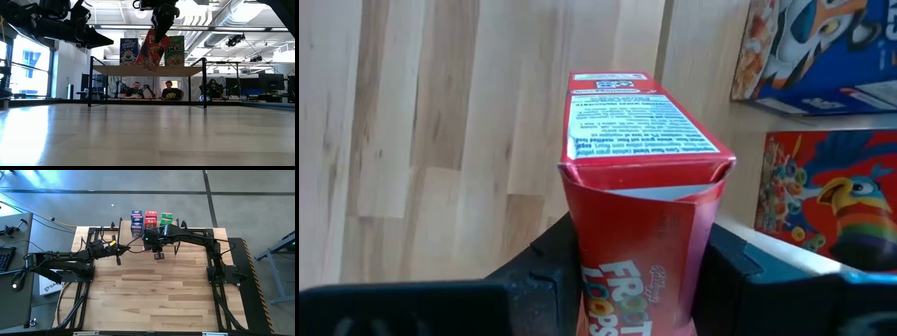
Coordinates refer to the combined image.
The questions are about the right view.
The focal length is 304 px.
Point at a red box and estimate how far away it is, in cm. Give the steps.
Location: (640, 232)
Opposite edges: (568, 203), (717, 203)
Size in the image = 717 - 568 = 149 px
Real size ≈ 3.3 cm
Depth = focal length · real size / size in the image = 304 · 3.3 / 149 = 6.7 cm
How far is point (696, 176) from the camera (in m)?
0.063
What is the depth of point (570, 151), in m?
0.067
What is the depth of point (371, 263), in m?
0.269
